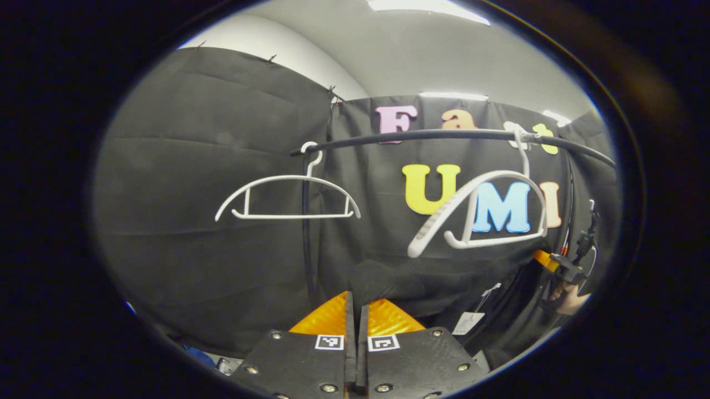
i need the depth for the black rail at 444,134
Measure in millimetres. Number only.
245
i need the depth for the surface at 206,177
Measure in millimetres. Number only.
530
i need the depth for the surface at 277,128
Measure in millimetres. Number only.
821
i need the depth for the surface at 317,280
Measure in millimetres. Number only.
1094
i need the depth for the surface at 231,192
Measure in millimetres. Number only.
634
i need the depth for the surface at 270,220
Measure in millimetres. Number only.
821
